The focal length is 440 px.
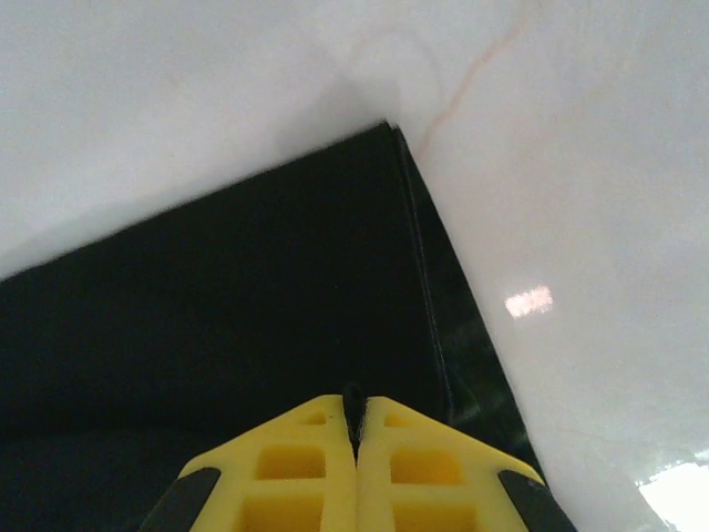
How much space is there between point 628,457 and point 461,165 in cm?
16.8

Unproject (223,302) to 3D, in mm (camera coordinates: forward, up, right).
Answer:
(177, -15, -52)

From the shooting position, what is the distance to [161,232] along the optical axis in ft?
0.57

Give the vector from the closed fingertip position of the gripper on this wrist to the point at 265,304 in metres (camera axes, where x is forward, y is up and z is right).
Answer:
(0.083, 0.018, -0.037)

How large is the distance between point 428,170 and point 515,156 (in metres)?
0.03

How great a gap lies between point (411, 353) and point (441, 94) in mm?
101

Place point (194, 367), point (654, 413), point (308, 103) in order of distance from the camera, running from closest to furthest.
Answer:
1. point (308, 103)
2. point (194, 367)
3. point (654, 413)

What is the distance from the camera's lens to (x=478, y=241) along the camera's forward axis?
0.17m

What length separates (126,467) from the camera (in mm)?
180

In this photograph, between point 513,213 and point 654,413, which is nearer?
point 513,213

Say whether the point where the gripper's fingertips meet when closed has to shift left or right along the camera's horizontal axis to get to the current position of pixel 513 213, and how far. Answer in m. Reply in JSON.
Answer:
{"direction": "right", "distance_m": 0.062}

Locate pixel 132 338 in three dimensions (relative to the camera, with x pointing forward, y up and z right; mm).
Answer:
(178, -30, -90)

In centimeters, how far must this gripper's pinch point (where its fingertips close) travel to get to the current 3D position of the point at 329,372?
8.9

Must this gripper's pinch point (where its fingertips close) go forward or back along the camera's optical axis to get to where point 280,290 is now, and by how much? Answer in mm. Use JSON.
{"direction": "forward", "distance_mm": 83}

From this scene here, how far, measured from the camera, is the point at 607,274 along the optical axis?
0.587 feet

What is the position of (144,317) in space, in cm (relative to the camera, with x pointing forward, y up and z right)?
(17.7, -2.1, -8.5)

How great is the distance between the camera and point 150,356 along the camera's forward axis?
178 millimetres

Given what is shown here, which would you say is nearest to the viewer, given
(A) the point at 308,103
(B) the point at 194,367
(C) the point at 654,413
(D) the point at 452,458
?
(D) the point at 452,458

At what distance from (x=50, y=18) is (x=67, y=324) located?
0.11 m

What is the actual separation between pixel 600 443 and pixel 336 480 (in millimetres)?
198

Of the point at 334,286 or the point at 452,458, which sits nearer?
the point at 452,458

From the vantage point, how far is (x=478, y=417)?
199mm

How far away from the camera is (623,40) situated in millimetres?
149

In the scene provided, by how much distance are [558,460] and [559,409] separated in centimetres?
3.0

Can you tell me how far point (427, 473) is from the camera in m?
0.07

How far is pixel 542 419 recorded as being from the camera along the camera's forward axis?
0.20 meters

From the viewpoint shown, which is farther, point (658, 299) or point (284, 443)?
point (658, 299)
